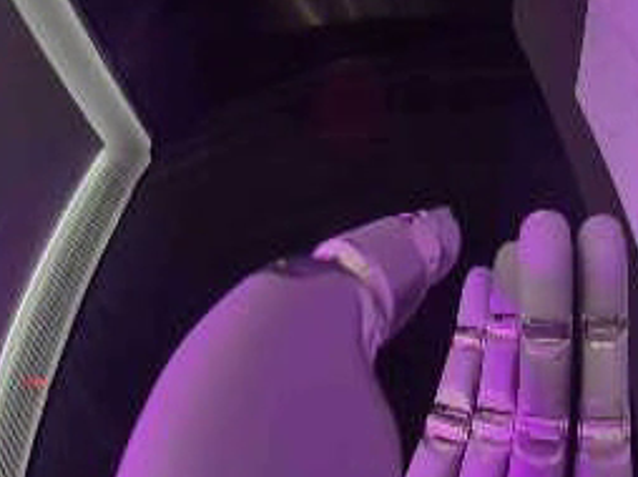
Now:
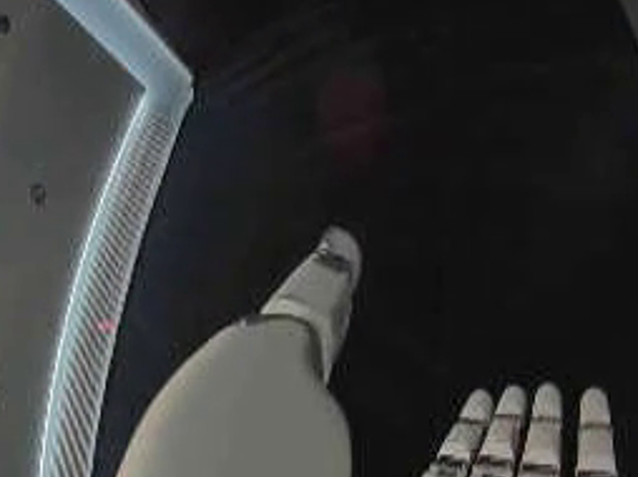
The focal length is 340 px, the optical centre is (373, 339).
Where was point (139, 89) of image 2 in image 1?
[98, 143]
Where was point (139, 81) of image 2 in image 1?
[99, 136]
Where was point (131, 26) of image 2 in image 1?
[98, 77]
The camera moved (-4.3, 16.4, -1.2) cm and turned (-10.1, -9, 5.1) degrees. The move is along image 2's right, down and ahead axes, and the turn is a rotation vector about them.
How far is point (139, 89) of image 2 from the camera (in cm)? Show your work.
In image 1: (98, 143)
Lens distortion: too large to triangulate
Depth ≈ 148.0 cm
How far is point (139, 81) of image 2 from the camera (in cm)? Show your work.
In image 1: (99, 136)
Lens distortion: too large to triangulate
Depth ≈ 147.0 cm
